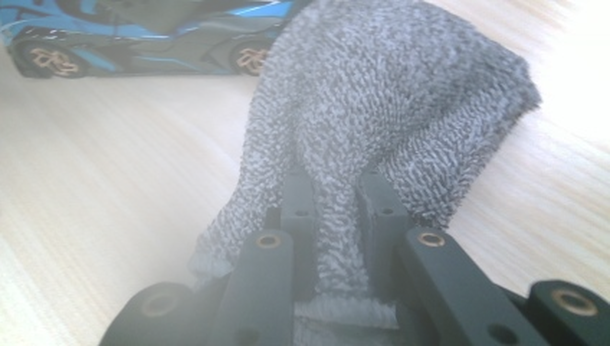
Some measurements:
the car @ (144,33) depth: 13.0 centimetres
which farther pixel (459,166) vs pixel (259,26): pixel (259,26)
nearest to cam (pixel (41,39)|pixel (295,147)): pixel (295,147)
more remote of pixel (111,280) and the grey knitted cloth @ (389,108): pixel (111,280)
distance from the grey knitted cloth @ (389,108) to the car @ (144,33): 10.8 centimetres
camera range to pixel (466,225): 12.6 centimetres
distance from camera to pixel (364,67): 9.1 centimetres
